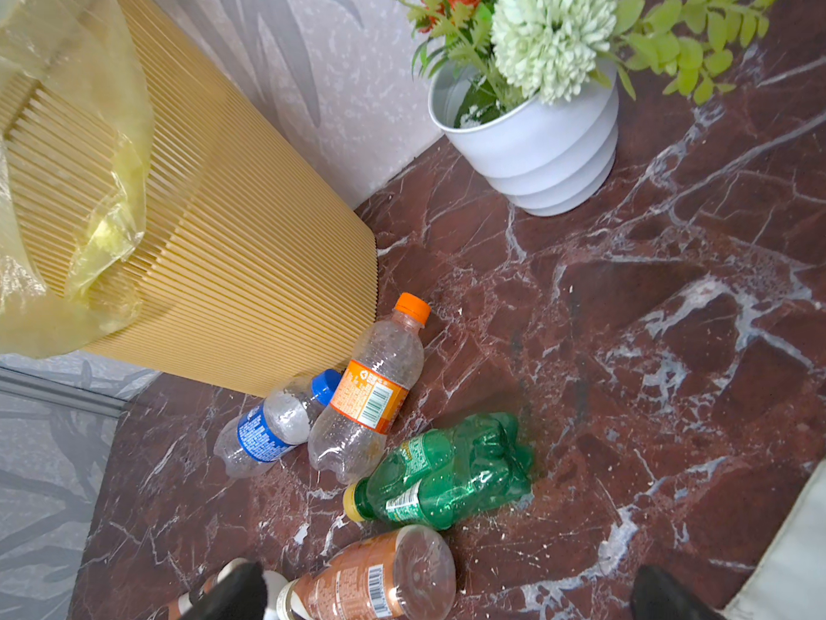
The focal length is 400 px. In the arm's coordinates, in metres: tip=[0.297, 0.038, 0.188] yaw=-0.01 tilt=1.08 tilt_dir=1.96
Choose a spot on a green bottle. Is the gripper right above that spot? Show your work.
Green bottle: pixel (455, 471)
Going straight down, the gripper lands at: (622, 578)
Error right in the image ≈ -0.080 m
Error up in the image ≈ 0.057 m
Image right, in the arm's axes = (cos(yaw), sin(yaw)) = (cos(-0.01), sin(-0.01)) = (1.000, -0.010)
Image up, in the arm's axes = (-sin(yaw), cos(yaw)) = (0.010, 1.000)
Move = error right * image right + error up * image up = -0.080 * (1.000, -0.010) + 0.057 * (0.010, 1.000) = (-0.079, 0.058) m
New position = tip + move = (0.297, 0.038) + (-0.079, 0.058) = (0.218, 0.096) m
Distance to move = sqrt((-0.079)^2 + 0.058^2) = 0.098 m
Lined up (within 0.02 m)? 0.098 >= 0.02, so no
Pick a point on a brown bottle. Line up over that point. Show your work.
Brown bottle: pixel (385, 589)
Going straight down, the gripper lands at: (622, 578)
Error right in the image ≈ -0.119 m
Error up in the image ≈ -0.004 m
Image right, in the arm's axes = (cos(yaw), sin(yaw)) = (cos(-0.01), sin(-0.01)) = (1.000, -0.010)
Image up, in the arm's axes = (-sin(yaw), cos(yaw)) = (0.010, 1.000)
Move = error right * image right + error up * image up = -0.119 * (1.000, -0.010) + (-0.004) * (0.010, 1.000) = (-0.119, -0.003) m
New position = tip + move = (0.297, 0.038) + (-0.119, -0.003) = (0.178, 0.035) m
Distance to move = sqrt((-0.119)^2 + (-0.003)^2) = 0.119 m
Lined up before moving (within 0.02 m)? 0.119 >= 0.02, so no
